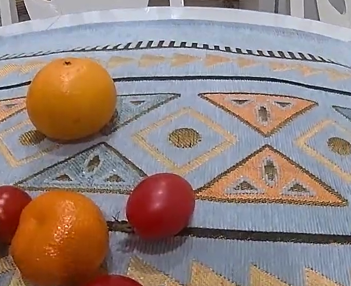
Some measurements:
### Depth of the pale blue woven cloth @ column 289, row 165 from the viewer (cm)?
approximately 17.7 centimeters

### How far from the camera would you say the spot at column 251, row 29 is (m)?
approximately 0.369 meters

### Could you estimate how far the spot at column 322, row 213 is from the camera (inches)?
approximately 6.0 inches

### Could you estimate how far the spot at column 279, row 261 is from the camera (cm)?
approximately 13.4 centimeters

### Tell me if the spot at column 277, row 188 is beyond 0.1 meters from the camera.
yes

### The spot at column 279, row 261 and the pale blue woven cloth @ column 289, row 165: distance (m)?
approximately 0.061 meters

